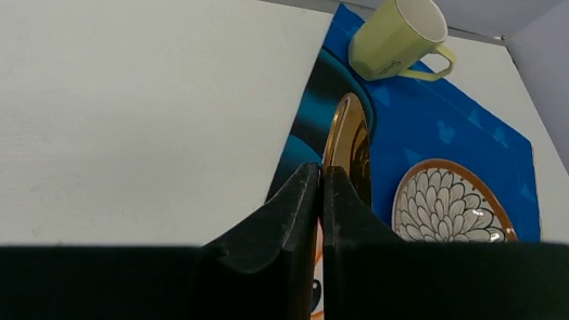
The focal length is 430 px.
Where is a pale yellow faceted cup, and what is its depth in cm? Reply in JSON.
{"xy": [406, 29], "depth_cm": 46.1}
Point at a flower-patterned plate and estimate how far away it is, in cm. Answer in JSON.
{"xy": [443, 203], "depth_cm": 51.5}
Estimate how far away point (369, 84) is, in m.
0.54
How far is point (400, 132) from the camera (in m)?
0.53
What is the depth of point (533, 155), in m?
0.71
